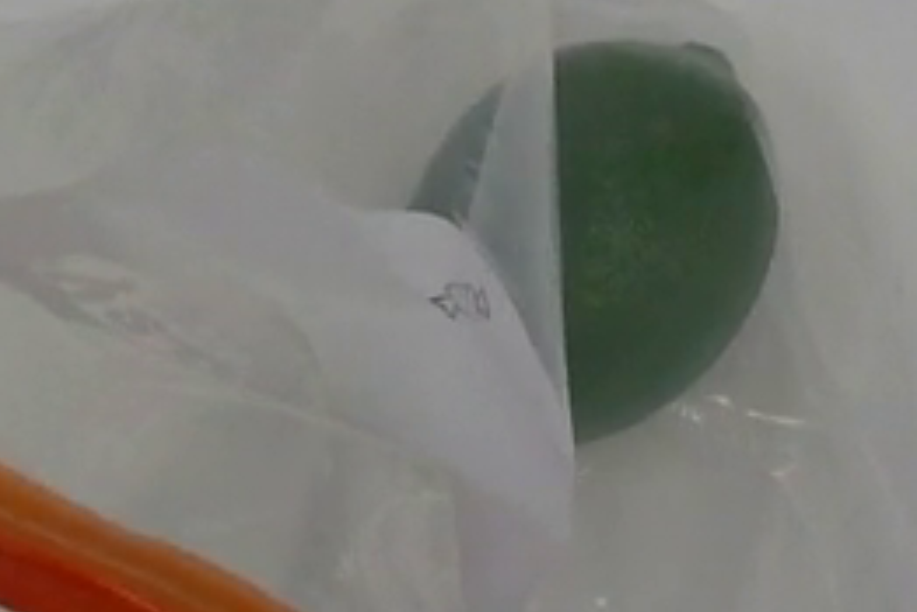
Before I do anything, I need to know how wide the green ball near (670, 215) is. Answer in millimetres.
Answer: 47 mm.
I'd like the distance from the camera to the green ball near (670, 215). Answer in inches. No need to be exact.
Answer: 11 in.
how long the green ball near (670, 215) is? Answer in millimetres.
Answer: 79 mm.
